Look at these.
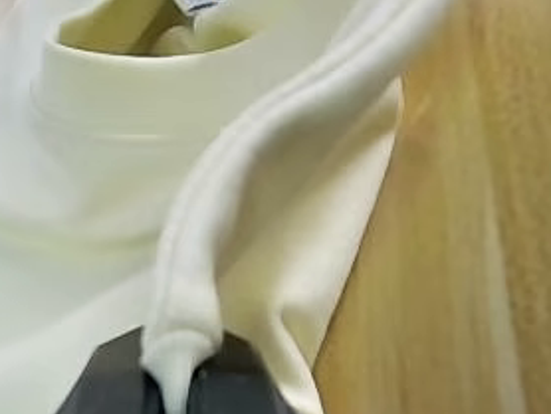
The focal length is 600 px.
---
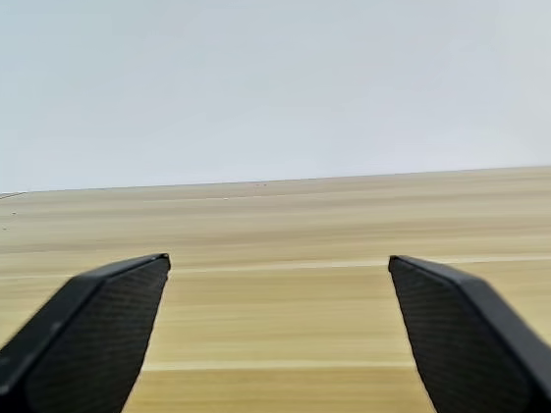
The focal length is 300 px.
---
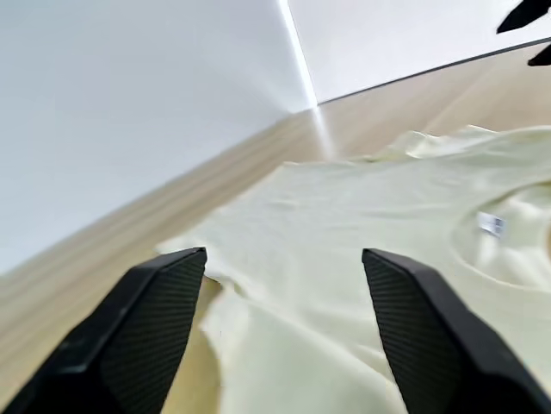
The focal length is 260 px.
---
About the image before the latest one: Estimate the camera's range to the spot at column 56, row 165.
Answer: 23.4 inches
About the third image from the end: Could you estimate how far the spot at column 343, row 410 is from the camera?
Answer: 4.8 inches
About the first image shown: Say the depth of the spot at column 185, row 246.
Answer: 3.1 inches
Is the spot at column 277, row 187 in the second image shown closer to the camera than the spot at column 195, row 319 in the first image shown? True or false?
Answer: false
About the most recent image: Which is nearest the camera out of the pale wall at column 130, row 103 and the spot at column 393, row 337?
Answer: the spot at column 393, row 337
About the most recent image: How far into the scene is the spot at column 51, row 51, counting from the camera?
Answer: 21.1 inches
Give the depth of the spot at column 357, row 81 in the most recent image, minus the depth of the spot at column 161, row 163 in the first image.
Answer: 29.8 inches
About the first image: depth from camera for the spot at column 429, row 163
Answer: 5.5 inches
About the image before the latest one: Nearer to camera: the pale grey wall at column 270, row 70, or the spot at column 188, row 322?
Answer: the spot at column 188, row 322
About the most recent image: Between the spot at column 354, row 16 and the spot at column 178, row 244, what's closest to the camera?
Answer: the spot at column 178, row 244
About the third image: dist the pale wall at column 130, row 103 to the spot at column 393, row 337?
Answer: 30.4 inches
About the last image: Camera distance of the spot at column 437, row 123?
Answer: 17.0 inches
